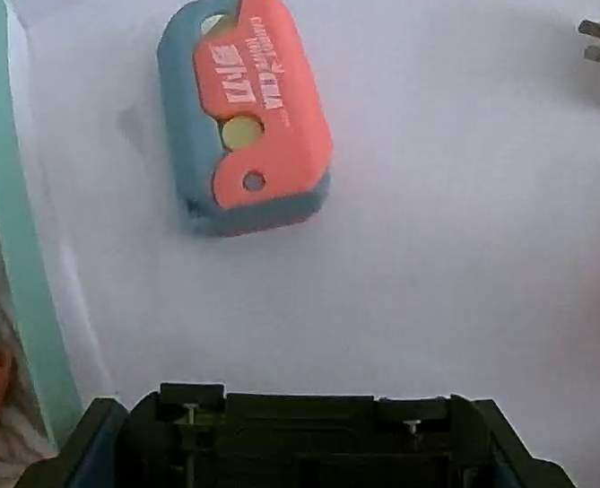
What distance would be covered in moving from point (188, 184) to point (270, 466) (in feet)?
0.237

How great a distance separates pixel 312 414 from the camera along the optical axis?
107 millimetres

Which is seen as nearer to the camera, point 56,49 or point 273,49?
point 273,49

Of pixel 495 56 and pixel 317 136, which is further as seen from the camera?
pixel 495 56

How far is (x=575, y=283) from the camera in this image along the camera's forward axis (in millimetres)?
151

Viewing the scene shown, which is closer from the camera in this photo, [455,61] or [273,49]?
[273,49]

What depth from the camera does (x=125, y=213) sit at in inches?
5.98

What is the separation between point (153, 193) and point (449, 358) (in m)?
0.095

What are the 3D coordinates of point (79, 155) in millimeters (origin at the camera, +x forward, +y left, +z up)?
(157, 67, 27)

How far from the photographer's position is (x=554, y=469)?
0.290 ft

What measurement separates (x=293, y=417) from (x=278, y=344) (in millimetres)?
37

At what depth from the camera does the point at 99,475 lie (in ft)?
0.318

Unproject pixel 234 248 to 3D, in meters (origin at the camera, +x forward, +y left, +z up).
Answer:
(0.150, 0.018, -0.001)

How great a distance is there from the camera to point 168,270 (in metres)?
0.147

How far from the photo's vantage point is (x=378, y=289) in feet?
0.485

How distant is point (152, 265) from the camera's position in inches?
5.80

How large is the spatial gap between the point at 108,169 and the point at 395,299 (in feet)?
0.299

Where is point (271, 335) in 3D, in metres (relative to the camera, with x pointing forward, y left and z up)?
(0.143, 0.007, -0.024)

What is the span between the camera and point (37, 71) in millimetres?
167

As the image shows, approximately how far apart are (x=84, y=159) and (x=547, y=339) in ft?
0.481

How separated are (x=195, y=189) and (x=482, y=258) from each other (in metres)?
0.082

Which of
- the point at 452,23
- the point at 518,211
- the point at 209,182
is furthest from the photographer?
the point at 452,23

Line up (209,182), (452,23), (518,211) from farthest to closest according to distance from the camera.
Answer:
(452,23) → (518,211) → (209,182)
